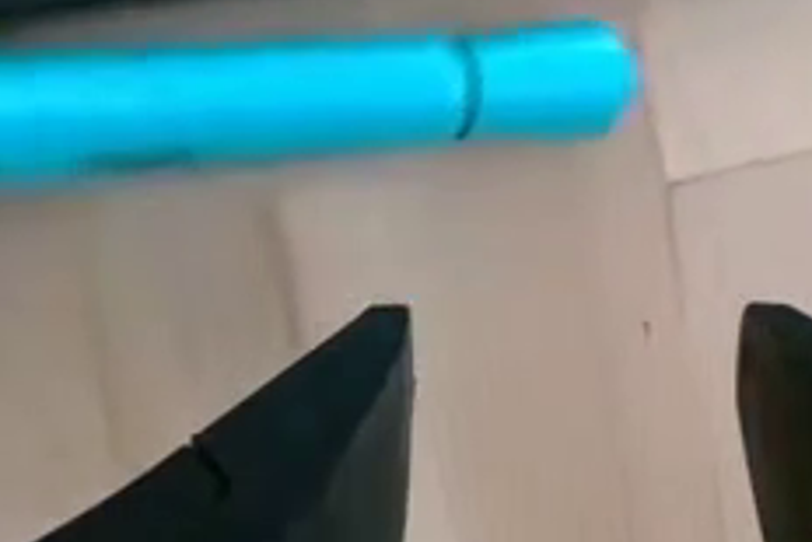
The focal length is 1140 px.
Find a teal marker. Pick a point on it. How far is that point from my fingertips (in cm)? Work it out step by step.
Where the fingertips would meet: pixel (542, 351), depth ≈ 11.0 cm
Teal marker: pixel (166, 113), depth ≈ 14.3 cm
Ahead = object depth - fingertip depth = 14.3 - 11.0 = 3.3 cm
Right of the fingertips ≈ -4.4 cm
Down from the fingertips ≈ -2.4 cm
Distance = √(ahead² + right² + down²) = √(3.3² + (-4.4)² + (-2.4)²) = 6.0 cm
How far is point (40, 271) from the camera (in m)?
0.153
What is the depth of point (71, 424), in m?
0.154
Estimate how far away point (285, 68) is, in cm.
14.9
